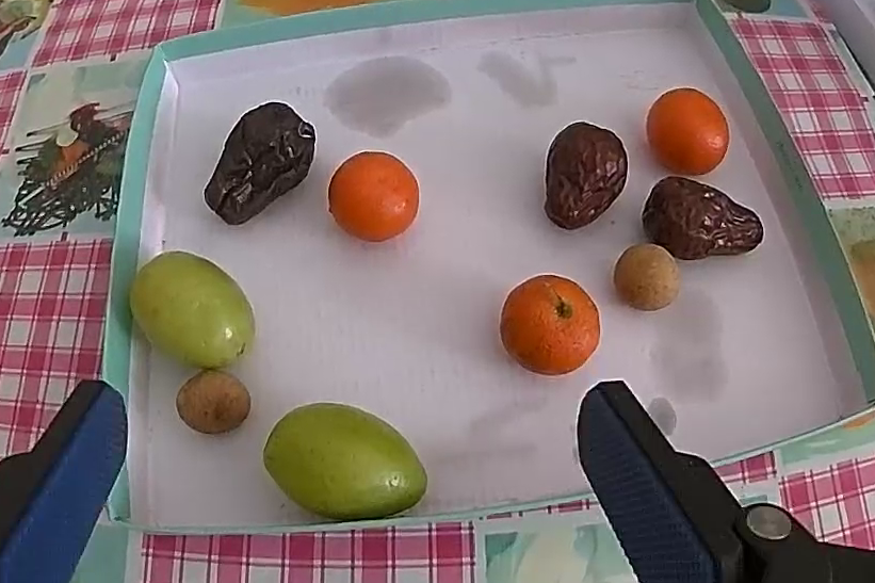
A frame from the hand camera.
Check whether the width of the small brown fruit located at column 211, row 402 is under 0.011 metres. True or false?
false

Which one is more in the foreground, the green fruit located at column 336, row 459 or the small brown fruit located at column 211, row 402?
the green fruit

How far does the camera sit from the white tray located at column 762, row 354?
8.9 inches

